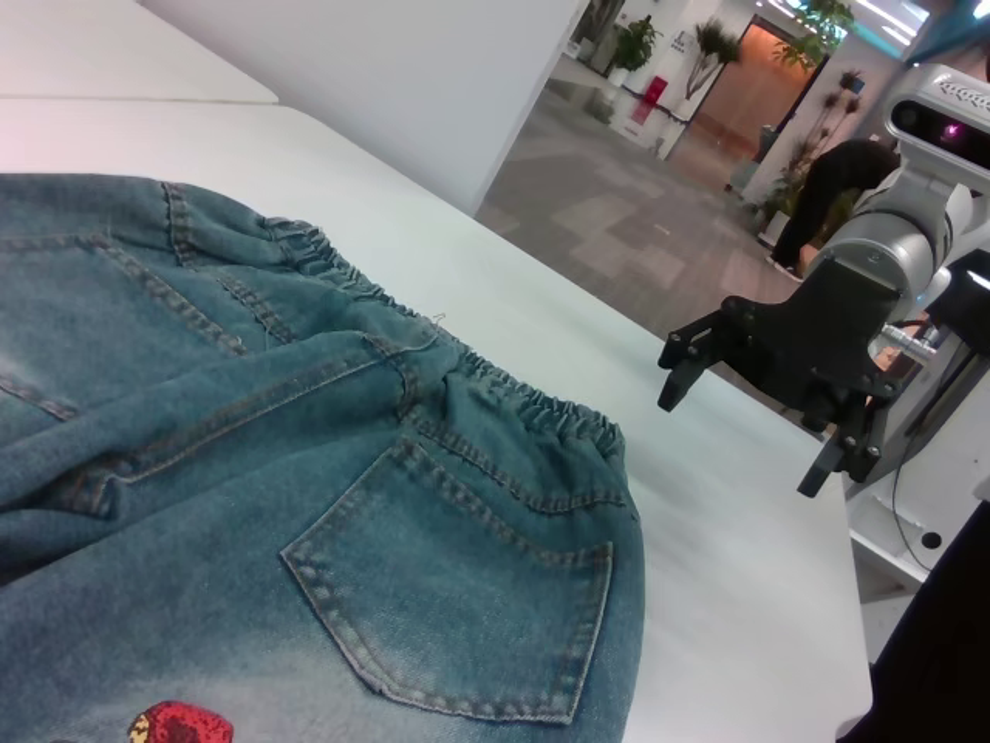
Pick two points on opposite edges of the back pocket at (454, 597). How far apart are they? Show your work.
Actual size ≈ 11.0 cm
Edges: (314, 525), (588, 666)
Apparent size = √((588 - 314)² + (666 - 525)²) = 308 px
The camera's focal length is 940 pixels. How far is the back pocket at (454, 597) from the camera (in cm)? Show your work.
Distance = focal length × actual size / apparent size = 940 × 11.0 / 308 = 33.6 cm
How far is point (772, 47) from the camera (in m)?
6.008
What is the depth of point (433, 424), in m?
0.424
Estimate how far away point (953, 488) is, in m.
2.070
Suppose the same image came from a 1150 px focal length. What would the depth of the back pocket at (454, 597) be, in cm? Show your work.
Distance = focal length × actual size / apparent size = 1150 × 11.0 / 308 = 41.1 cm
